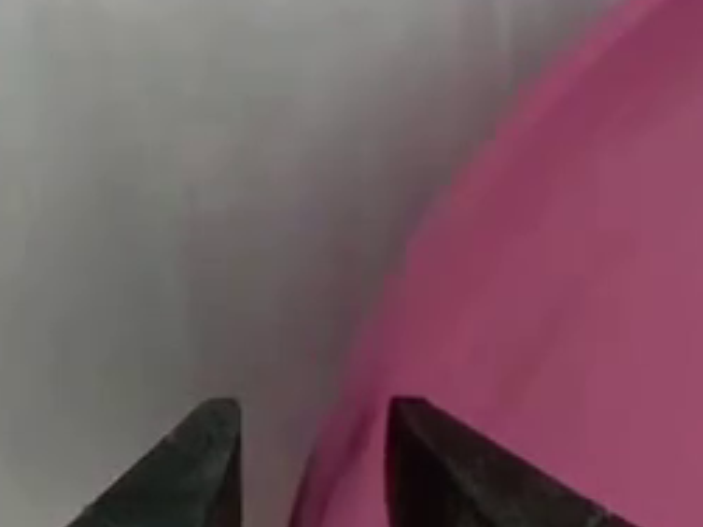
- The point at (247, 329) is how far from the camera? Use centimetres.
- 10.9 cm
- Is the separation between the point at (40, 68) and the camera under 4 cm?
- no
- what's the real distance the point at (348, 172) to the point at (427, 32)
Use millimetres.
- 19 mm
